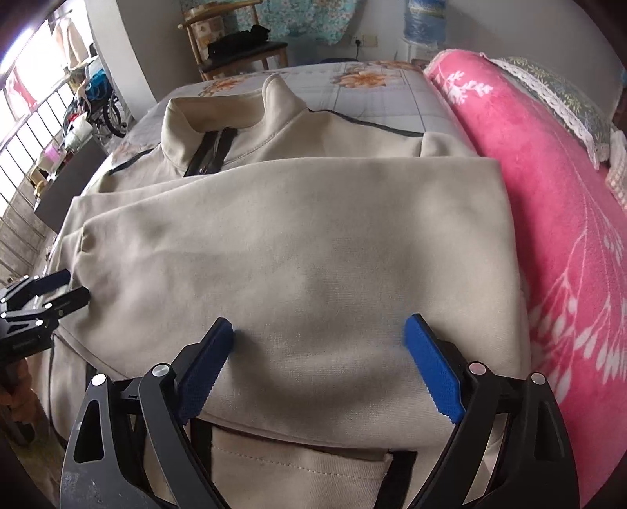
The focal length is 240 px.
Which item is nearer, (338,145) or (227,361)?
(227,361)

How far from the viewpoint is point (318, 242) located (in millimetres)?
132

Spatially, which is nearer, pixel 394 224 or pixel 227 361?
pixel 227 361

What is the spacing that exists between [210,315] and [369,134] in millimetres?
193

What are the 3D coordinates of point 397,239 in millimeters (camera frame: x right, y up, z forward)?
(43, 9, 130)

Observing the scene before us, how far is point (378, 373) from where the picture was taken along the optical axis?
0.096 metres

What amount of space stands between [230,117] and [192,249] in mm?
180

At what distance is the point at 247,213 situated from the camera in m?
0.147

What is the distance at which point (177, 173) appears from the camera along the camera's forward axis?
0.206 meters

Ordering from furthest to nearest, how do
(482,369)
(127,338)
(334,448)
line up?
(127,338) → (334,448) → (482,369)

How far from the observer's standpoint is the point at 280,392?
97 millimetres

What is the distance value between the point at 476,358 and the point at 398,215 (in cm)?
9.0

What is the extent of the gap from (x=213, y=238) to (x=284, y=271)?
5.8 centimetres

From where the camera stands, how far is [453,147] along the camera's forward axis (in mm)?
162

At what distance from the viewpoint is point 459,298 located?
0.347 feet

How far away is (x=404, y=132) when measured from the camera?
0.627 ft

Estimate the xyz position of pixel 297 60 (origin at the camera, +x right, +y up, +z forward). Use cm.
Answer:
(-15.2, 129.3, 119.1)
